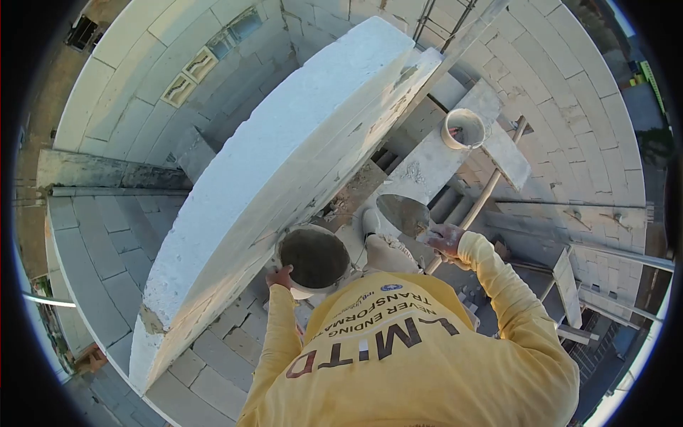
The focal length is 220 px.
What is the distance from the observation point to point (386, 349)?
206mm

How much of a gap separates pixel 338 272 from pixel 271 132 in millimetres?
688

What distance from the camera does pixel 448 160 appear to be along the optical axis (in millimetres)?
1280

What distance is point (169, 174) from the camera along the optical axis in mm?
1339

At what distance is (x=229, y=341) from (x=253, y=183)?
1.136m

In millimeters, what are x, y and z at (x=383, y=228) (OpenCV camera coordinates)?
(218, 128, 1291)

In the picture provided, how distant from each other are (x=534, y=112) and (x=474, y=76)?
58.2cm

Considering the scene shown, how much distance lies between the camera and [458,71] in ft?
4.541

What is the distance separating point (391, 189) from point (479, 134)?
2.236ft

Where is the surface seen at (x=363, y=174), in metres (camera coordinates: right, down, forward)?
(0.241, -0.474, 3.126)

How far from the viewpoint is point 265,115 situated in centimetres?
22.2

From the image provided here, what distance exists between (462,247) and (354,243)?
3.030 ft

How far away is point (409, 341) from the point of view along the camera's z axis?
20.0cm

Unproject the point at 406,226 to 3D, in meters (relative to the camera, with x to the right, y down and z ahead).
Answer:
(0.155, 0.048, 0.556)

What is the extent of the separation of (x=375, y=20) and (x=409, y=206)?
17.21 inches

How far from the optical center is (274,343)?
1.285 feet

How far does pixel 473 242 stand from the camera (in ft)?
1.235

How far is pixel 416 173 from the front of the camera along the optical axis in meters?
1.302
